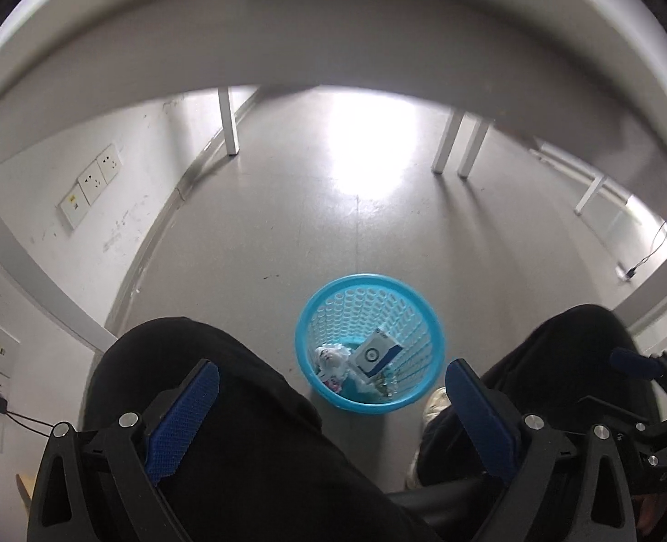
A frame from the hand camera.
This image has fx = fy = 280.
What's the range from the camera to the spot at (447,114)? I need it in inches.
Its depth is about 76.3 inches.
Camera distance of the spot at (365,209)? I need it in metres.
Roughly 1.053 metres from the viewpoint.
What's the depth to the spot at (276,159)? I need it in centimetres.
Roughly 122.4 centimetres from the viewpoint.
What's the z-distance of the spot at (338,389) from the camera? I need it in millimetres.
About 573 millimetres from the camera.
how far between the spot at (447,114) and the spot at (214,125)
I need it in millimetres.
Roughly 1802 millimetres.
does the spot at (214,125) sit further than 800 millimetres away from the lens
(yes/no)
Yes.
